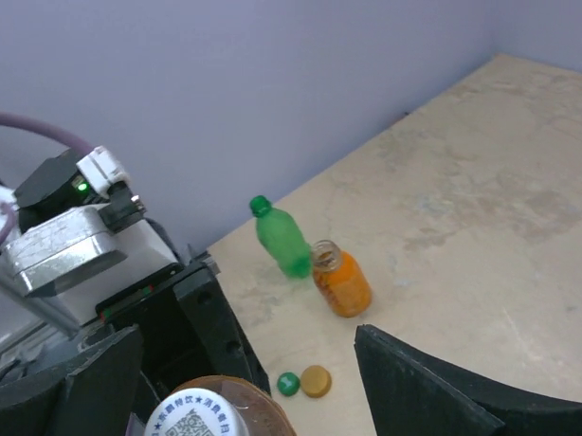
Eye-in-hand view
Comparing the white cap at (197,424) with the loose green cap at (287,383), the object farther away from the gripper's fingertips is the loose green cap.
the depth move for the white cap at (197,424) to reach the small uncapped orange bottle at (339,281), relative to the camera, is farther
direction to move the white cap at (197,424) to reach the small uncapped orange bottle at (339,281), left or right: right
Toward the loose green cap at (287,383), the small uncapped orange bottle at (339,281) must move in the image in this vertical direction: down.
